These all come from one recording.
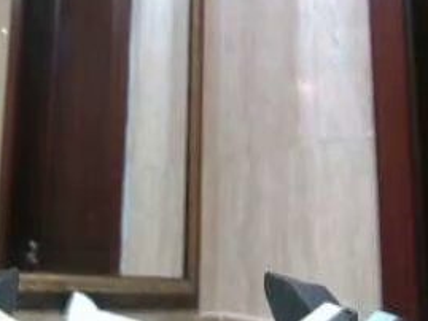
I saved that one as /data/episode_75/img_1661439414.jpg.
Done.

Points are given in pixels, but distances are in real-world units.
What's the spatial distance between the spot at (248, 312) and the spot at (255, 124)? Approx. 11.7 in
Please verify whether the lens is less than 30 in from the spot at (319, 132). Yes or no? No
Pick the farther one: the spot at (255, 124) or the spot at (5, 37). The spot at (5, 37)
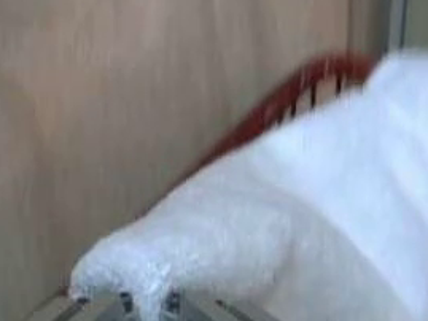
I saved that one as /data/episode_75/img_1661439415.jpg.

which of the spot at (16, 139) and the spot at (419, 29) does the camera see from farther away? The spot at (419, 29)
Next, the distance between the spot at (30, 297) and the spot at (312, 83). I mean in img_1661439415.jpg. Approx. 8.8 in
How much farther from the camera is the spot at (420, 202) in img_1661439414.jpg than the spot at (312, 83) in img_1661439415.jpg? 22.7 in
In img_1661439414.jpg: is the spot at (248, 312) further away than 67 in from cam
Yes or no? No
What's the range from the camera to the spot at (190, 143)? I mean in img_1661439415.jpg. Approx. 14.8 in
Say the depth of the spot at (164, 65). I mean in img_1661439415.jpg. Approx. 13.2 in
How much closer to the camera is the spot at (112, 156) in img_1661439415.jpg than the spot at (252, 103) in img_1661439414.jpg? 33.2 in
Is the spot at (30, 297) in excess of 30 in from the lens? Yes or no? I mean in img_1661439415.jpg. No
